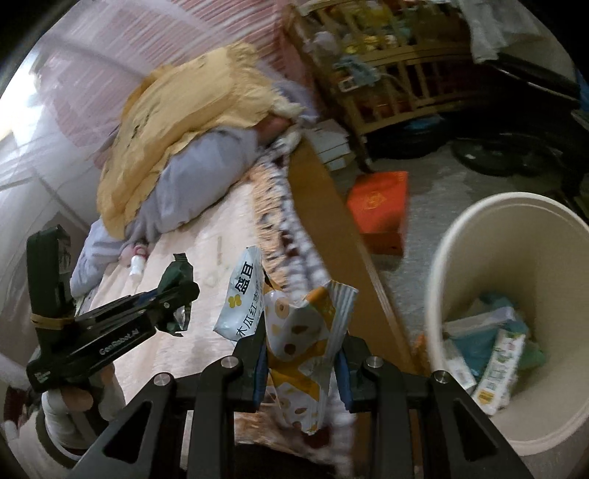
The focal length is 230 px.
What is the depth value of the spot at (316,200)?
Options: 209 mm | 317 mm
-> 317 mm
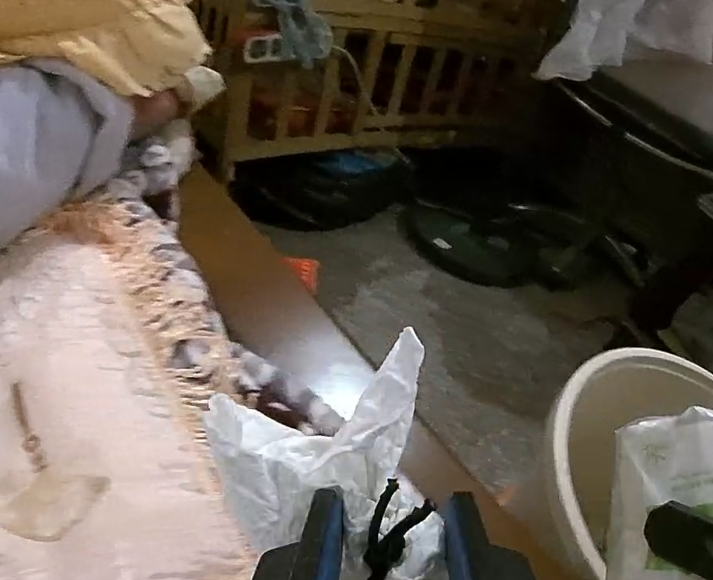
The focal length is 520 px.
What is the depth value of the spot at (584,302)?
Options: 570 mm | 124 mm | 266 mm | 1225 mm
-> 1225 mm
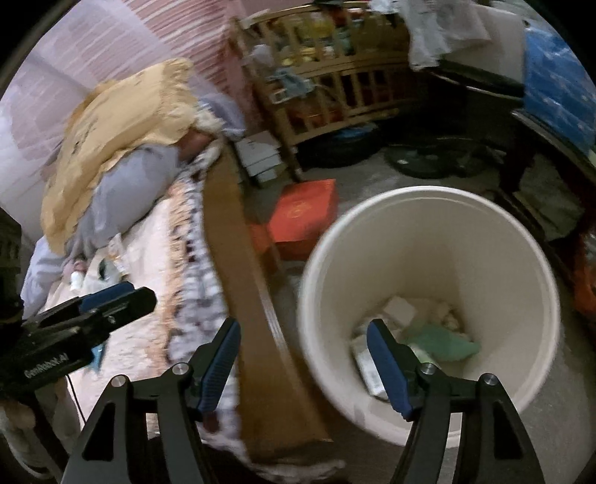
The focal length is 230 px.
What is the depth value of the spot at (333,382)?
Options: 343 mm | 158 mm
-> 158 mm
